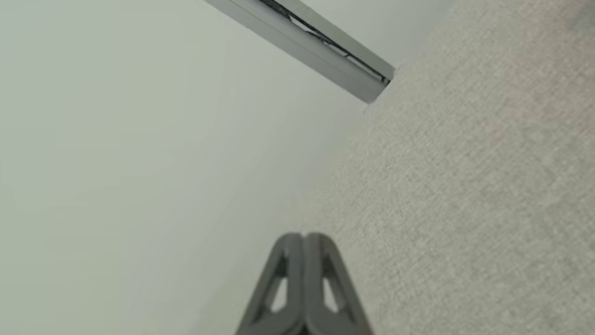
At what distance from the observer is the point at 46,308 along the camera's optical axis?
0.949m

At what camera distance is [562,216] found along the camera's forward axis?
0.589ft

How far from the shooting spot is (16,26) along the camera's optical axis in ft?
2.167

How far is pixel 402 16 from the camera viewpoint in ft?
2.158

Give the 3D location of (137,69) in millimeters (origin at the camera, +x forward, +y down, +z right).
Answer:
(691, -132, -218)

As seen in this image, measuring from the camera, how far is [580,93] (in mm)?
204

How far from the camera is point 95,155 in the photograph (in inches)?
30.01

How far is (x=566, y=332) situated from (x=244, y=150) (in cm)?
63.2

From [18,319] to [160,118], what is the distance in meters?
0.574

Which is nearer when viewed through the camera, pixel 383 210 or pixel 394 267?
pixel 394 267

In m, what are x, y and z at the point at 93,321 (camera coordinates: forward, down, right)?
(0.971, 0.310, -0.411)

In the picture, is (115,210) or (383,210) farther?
(115,210)

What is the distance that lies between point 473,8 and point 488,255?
19.8 centimetres

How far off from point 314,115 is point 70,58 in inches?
13.34

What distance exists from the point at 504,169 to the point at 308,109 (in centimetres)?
51.6

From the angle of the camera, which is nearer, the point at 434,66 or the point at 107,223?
the point at 434,66

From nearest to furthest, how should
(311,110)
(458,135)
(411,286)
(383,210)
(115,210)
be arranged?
(411,286) → (458,135) → (383,210) → (311,110) → (115,210)

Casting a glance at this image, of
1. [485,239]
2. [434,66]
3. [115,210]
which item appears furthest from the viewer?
[115,210]

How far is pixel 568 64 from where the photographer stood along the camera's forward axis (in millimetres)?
219

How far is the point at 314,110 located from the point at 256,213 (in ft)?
0.689

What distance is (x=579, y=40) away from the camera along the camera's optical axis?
0.221 meters

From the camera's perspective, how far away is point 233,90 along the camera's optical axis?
27.84 inches

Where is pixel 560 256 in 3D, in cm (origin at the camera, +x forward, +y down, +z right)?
(17.2, 3.2, 9.5)
